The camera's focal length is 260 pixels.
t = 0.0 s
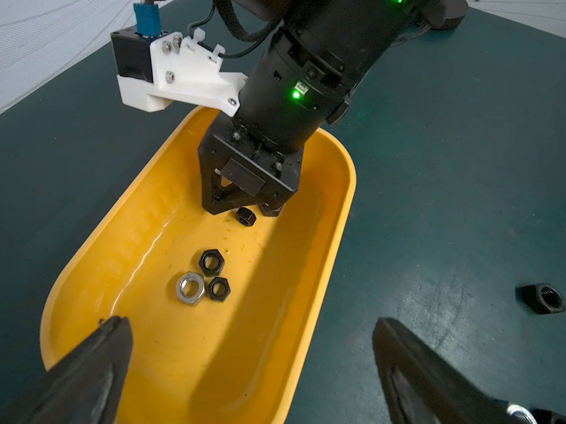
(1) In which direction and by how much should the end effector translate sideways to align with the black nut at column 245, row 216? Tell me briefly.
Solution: Probably 0.3 inches to the left.
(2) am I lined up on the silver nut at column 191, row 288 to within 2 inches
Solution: No.
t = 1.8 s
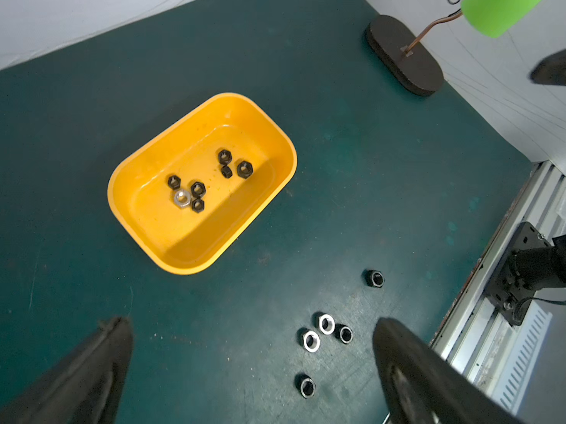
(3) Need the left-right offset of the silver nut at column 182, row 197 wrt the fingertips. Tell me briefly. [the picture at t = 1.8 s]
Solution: Probably 4.1 inches to the left.
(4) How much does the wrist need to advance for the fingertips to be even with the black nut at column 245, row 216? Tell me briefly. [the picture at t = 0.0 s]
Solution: 5.8 inches in the pointing direction.
